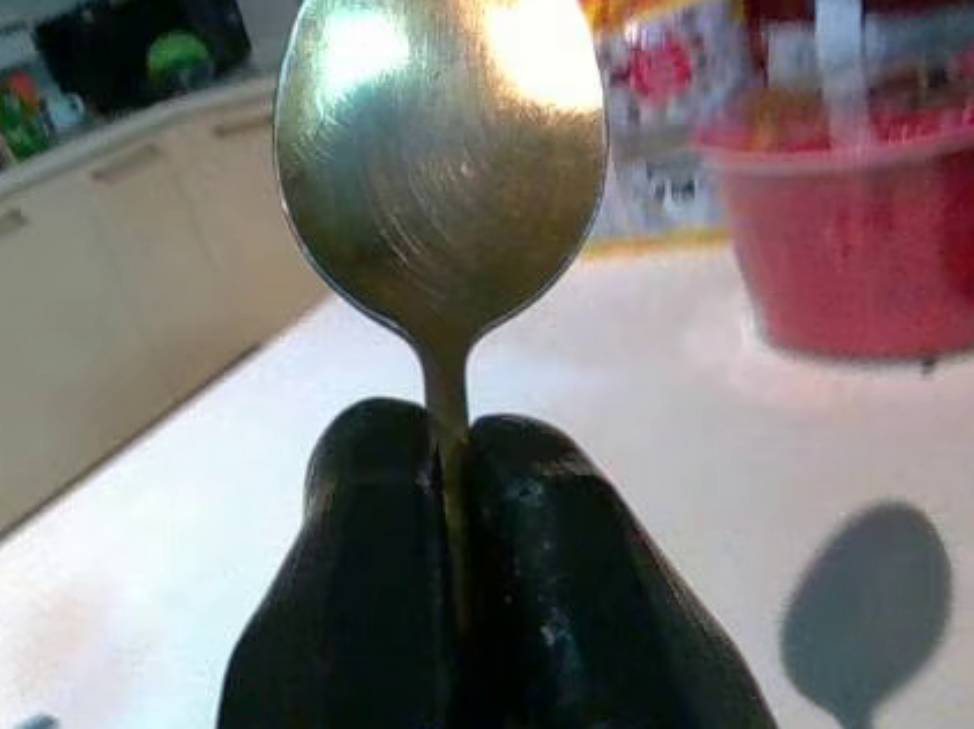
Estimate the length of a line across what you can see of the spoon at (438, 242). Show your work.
Physical size ≈ 3.5 cm
Endpoints: (285, 196), (554, 278)
Apparent size = √((554 - 285)² + (278 - 196)²) = 281 px
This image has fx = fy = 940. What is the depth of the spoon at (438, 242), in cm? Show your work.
Depth = focal length · physical size / apparent size = 940 · 3.5 / 281 = 11.7 cm
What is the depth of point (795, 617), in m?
0.239
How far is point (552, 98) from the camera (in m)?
0.116
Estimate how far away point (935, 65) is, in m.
0.363
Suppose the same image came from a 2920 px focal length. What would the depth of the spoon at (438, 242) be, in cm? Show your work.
Depth = focal length · physical size / apparent size = 2920 · 3.5 / 281 = 36.4 cm
